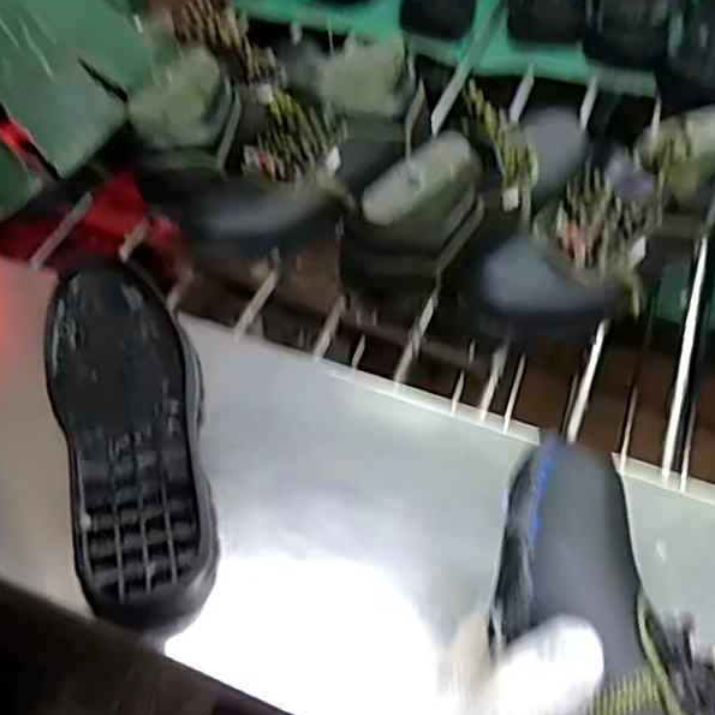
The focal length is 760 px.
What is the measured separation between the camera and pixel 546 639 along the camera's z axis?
284mm

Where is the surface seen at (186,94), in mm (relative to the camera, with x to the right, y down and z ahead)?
(-155, -235, 670)

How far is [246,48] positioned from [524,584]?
1.911 feet

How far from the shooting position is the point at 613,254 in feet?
2.053

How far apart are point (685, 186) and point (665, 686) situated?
0.473 metres

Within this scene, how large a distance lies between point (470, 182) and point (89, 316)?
32.3 cm

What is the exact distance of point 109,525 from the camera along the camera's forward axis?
0.477 m

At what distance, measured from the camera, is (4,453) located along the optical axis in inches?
32.15

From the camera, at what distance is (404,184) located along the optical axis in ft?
1.951

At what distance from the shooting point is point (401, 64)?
2.360ft

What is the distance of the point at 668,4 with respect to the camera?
3.043ft

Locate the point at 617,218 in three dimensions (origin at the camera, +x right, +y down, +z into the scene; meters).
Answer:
(0.200, -0.110, 0.618)

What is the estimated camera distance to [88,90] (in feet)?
2.191

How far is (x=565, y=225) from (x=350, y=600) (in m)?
0.338

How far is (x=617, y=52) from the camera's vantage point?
888mm

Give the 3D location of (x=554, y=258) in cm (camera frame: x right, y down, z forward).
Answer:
(15.9, -8.1, 64.3)
